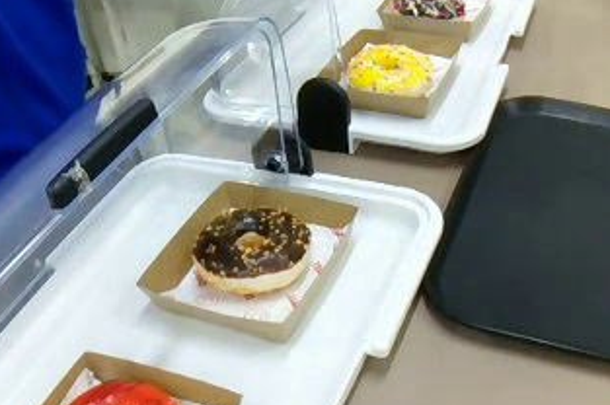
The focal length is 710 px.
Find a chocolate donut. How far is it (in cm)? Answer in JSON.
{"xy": [252, 250], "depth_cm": 55.9}
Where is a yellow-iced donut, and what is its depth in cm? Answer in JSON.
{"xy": [382, 69], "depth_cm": 74.0}
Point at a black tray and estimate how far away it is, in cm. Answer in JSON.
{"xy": [595, 240], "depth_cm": 55.5}
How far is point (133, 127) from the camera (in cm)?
39.2
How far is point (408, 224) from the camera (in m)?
0.583
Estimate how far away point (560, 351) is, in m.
0.479
